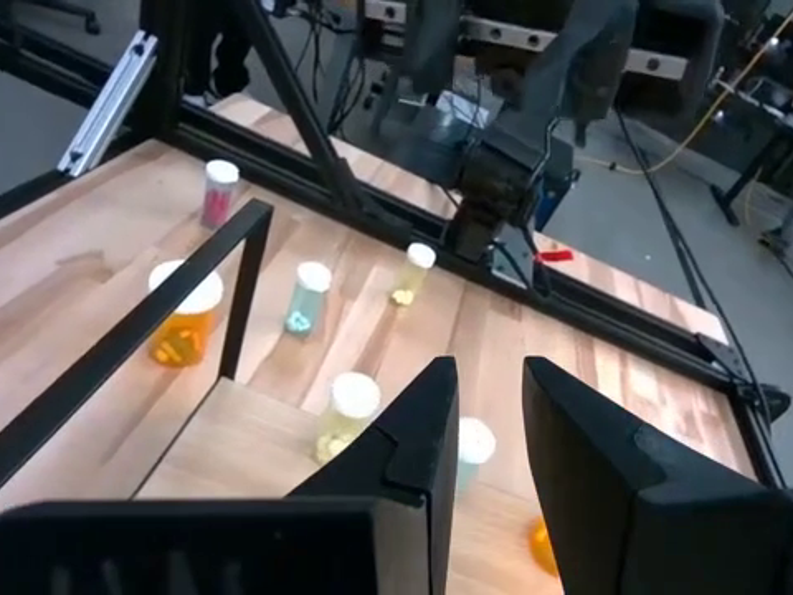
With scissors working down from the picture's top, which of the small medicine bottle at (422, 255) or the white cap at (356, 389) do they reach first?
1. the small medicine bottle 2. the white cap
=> 1.
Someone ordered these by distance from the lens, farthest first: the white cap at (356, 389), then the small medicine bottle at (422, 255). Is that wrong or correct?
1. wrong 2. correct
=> 1.
